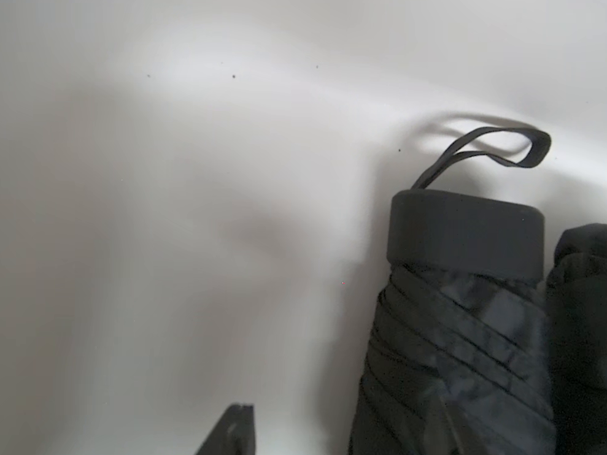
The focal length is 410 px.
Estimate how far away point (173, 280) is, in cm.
12.9
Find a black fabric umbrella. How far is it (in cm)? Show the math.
Position in the image: (458, 333)
Edge pixels: (369, 342), (546, 346)
Size in the image = √((546 − 369)² + (346 − 342)²) = 177 px
Actual size ≈ 5.4 cm
Depth = focal length × actual size ÷ size in the image = 410 × 5.4 ÷ 177 = 12.5 cm
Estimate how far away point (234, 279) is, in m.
0.14
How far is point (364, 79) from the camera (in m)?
0.15
